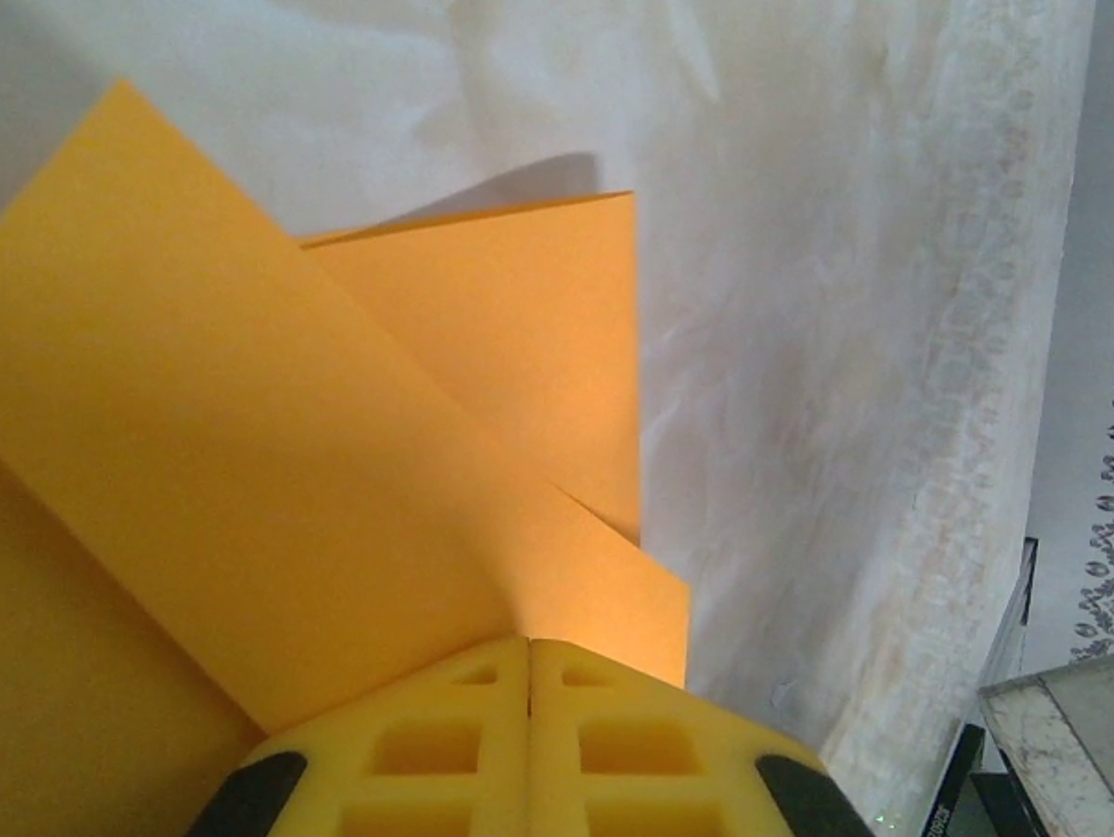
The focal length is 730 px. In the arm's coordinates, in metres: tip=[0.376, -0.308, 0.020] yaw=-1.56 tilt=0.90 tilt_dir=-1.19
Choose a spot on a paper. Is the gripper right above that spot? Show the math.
Paper: pixel (171, 373)
Going straight down, the gripper lands at: (502, 665)
Offset right in the image ≈ -0.042 m
Offset up in the image ≈ 0.042 m
Image right, in the arm's axes = (cos(yaw), sin(yaw)) = (cos(-1.56), sin(-1.56)) = (0.011, -1.000)
Image up, in the arm's axes = (-sin(yaw), cos(yaw)) = (1.000, 0.011)
Move = offset right × image right + offset up × image up = -0.042 × (0.011, -1.000) + 0.042 × (1.000, 0.011) = (0.042, 0.042) m
Goal = tip + move = (0.376, -0.308) + (0.042, 0.042) = (0.418, -0.266) m
Length of the move = √(0.042² + 0.042²) = 0.059 m
Lined up (within 0.02 m)? 0.059 ≥ 0.02, so no
